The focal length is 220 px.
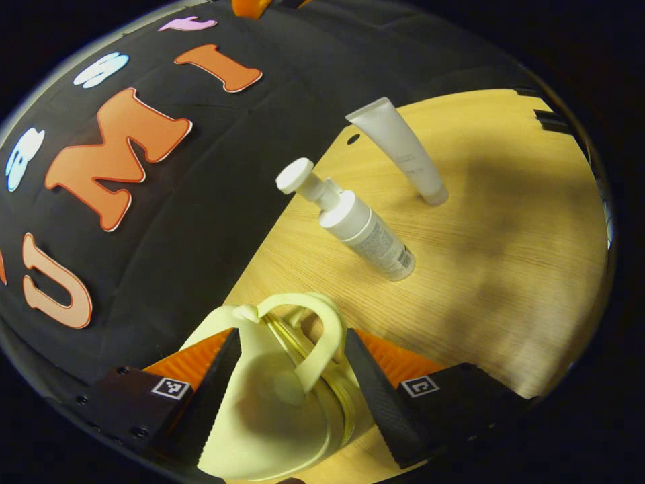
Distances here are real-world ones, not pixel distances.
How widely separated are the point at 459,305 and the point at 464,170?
248mm

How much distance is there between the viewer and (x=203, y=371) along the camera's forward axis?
0.075 metres

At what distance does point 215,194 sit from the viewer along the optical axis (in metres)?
0.538

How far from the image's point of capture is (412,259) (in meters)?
0.265

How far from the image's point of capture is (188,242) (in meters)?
0.508

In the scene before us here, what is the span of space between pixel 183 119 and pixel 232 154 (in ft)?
0.688

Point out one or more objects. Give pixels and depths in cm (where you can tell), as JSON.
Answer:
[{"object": "wooden table", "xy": [498, 268]}, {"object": "small pale yellow suitcase", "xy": [264, 410]}, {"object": "white pump bottle", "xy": [361, 225], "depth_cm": 20.3}, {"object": "white tube", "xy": [401, 148]}, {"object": "loop handle", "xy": [317, 337]}, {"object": "black cloth wall", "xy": [183, 201], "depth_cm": 48.1}]

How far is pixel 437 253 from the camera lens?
0.843 feet

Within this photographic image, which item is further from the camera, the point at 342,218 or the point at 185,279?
the point at 185,279

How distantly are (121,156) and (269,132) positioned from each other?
18.43 inches

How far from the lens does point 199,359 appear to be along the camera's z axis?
8.5 cm

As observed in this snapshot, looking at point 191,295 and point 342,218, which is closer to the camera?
point 342,218

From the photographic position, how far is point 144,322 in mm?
424

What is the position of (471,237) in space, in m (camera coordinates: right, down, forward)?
(0.195, -0.007, 0.229)

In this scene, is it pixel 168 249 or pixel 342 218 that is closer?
pixel 342 218

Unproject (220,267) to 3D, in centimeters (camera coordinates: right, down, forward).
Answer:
(-30.1, 8.6, 58.3)

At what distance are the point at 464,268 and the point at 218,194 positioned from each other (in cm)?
59.8

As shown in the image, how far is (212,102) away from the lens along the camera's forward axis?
46.7cm
